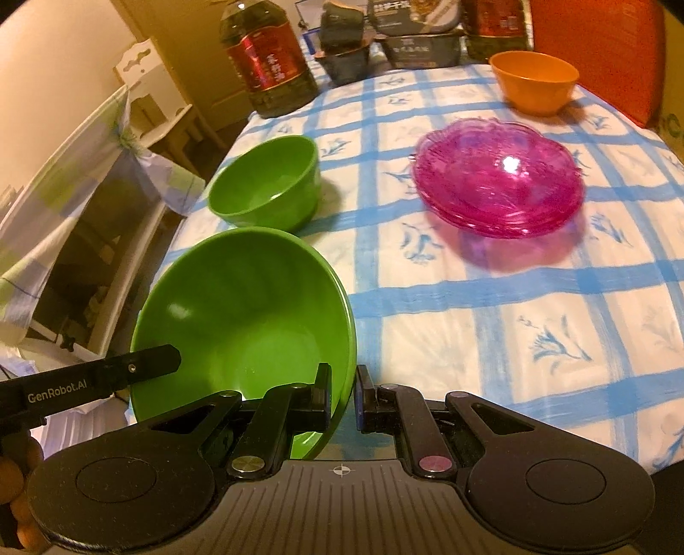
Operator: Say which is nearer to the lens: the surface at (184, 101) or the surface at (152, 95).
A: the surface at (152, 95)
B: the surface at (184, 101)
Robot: A
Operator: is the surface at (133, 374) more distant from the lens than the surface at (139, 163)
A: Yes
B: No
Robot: B
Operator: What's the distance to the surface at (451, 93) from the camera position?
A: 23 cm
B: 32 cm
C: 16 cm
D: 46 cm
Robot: D
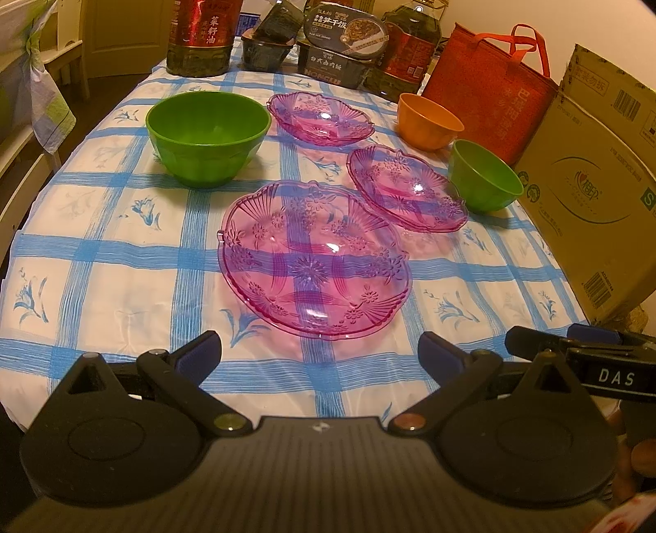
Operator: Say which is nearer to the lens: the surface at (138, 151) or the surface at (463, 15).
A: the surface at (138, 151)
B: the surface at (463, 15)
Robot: A
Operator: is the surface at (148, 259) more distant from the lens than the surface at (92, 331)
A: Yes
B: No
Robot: A
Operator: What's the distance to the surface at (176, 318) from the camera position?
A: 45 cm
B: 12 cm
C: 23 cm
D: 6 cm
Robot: C
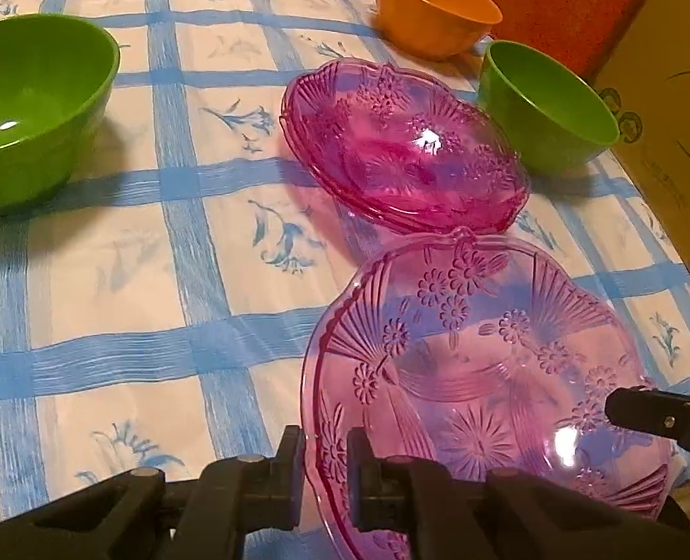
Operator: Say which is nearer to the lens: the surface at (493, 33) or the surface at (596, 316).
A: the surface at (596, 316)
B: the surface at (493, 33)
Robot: A
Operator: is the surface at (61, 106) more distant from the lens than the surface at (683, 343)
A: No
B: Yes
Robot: A
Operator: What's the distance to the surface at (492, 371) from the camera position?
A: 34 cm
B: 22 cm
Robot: B
